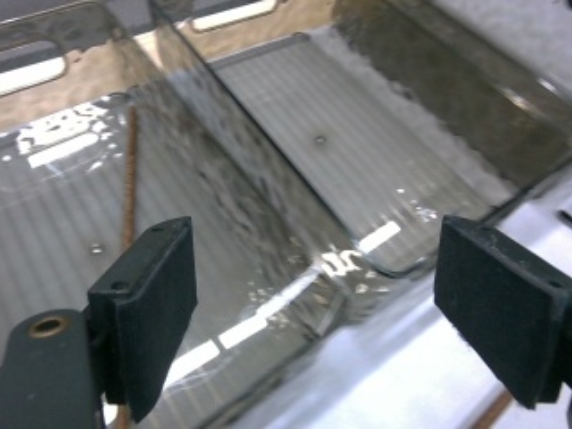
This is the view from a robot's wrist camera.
What's the distance to the point at <0, 147> from the camera position? Tell me briefly. The camera is 273 millimetres from the point at <0, 147>.
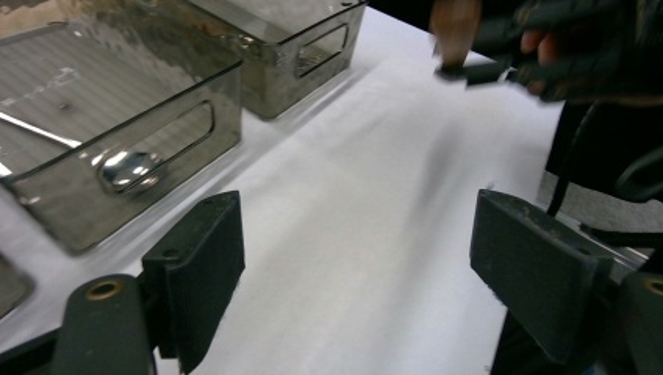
What's the distance to the point at <468, 275> from the camera position? Tell me briefly. The camera is 244 millimetres from the point at <468, 275>.
